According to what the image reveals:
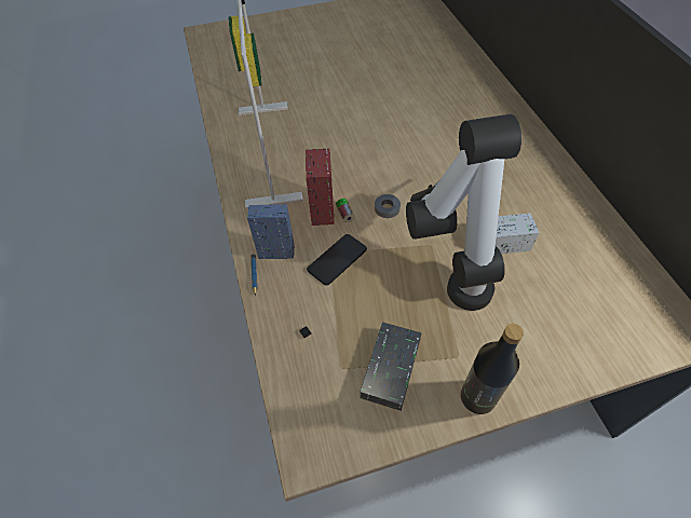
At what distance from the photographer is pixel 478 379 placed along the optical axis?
0.926m

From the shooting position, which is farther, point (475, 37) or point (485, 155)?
point (475, 37)

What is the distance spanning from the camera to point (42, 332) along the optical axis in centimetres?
191.1

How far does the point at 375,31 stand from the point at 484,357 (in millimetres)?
1447

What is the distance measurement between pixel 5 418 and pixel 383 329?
1.454 metres

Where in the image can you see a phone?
[336, 259]

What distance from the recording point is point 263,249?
49.16 inches

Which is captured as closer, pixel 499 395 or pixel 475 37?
pixel 499 395

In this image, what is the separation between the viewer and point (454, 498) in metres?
1.544

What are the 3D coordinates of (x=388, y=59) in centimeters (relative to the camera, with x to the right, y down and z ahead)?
(15.3, -71.4, 178.1)

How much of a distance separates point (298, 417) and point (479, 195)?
1.929 ft

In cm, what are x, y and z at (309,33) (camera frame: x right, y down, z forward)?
(-13.8, -85.6, 189.1)

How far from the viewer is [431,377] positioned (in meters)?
1.087

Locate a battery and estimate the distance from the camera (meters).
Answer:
(344,210), 1.329 meters

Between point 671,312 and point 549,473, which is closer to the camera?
point 671,312

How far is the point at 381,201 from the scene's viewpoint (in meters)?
1.364

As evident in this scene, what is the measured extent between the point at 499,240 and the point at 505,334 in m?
0.458

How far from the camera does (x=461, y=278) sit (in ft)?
3.643

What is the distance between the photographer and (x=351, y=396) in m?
1.066

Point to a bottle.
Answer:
[492, 371]
